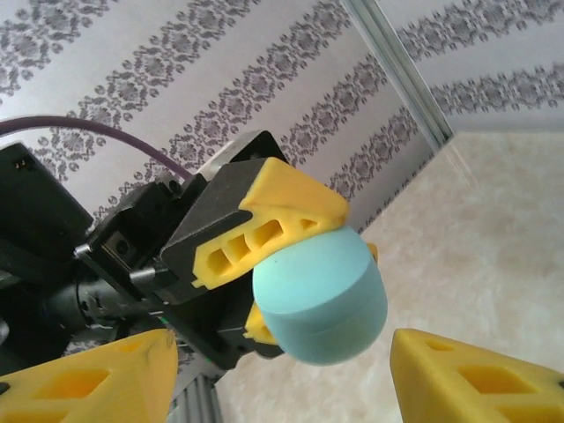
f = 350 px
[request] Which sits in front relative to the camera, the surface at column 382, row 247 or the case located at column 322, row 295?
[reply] The case located at column 322, row 295.
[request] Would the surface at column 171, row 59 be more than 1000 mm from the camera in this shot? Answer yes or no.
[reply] No.
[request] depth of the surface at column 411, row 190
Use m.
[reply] About 0.688 m.
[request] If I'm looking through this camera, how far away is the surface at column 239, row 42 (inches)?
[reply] About 24.0 in.
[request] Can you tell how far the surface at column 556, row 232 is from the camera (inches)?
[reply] About 16.6 in.
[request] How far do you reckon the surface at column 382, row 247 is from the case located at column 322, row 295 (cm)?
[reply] About 54.9 cm.
